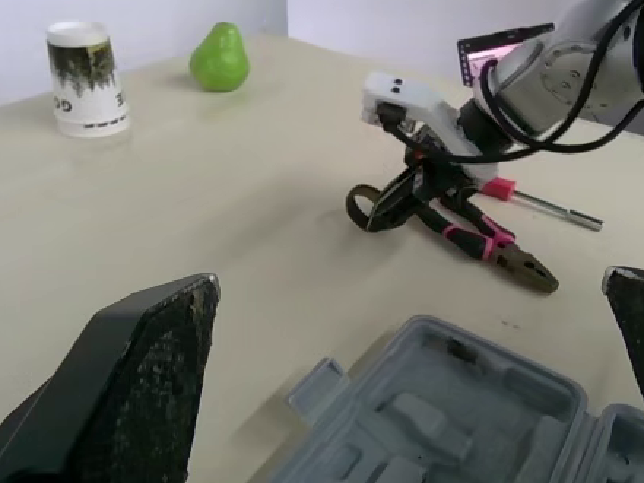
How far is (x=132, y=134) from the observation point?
2.185 ft

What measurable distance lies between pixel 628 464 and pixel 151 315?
0.986 feet

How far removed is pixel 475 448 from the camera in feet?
1.003

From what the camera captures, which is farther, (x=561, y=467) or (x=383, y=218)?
(x=383, y=218)

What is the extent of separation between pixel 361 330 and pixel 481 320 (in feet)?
0.285

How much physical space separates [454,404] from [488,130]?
19.7cm

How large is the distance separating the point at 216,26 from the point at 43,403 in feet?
2.499

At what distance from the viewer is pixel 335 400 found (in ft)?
1.067

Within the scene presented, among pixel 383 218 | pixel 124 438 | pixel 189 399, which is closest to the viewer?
pixel 124 438

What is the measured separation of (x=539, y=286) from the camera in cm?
43.0

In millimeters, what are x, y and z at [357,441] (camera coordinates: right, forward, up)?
(19, 308, -106)

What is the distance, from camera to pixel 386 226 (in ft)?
1.633

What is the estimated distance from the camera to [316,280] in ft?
1.469

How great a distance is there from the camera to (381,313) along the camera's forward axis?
41.4cm

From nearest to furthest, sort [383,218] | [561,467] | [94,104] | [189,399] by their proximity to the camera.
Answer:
[189,399] → [561,467] → [383,218] → [94,104]

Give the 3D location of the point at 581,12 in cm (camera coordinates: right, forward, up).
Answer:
(15.9, 33.8, 14.0)

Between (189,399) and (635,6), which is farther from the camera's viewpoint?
(635,6)

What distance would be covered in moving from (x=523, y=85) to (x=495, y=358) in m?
0.179

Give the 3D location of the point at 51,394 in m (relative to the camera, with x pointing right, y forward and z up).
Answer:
(-0.029, 0.064, -0.016)

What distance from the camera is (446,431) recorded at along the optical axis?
0.315 metres

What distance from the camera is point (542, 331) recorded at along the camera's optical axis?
1.298ft

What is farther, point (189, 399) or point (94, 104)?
point (94, 104)

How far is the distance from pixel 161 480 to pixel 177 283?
0.031 m
